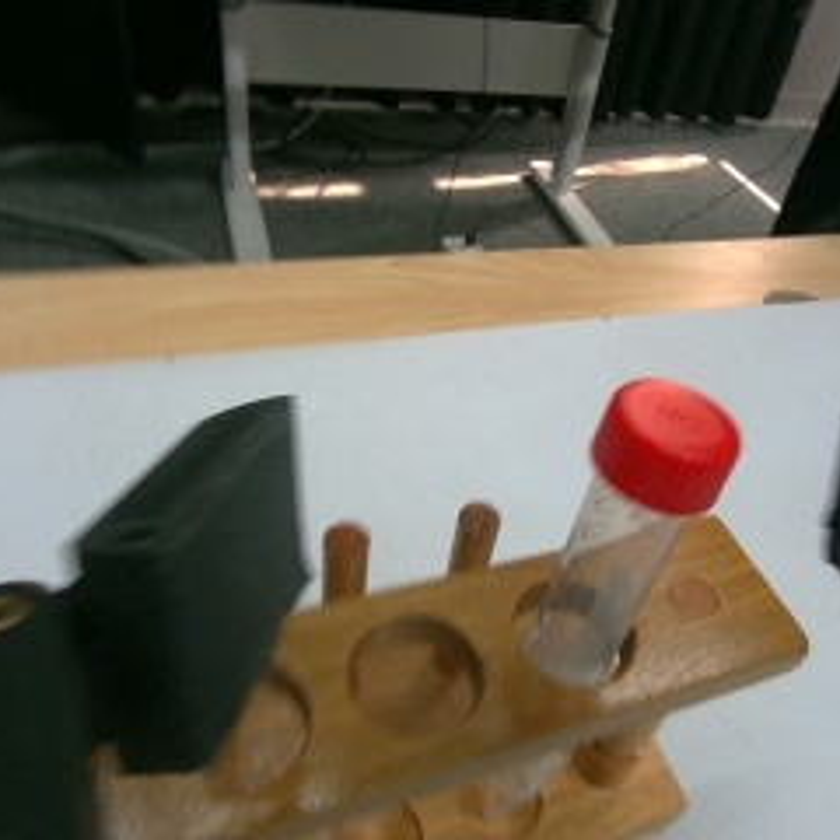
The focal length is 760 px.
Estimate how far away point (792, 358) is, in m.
0.377
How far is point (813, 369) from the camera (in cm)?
37.3
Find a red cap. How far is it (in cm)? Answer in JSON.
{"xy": [663, 449], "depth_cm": 10.8}
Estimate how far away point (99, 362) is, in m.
0.317
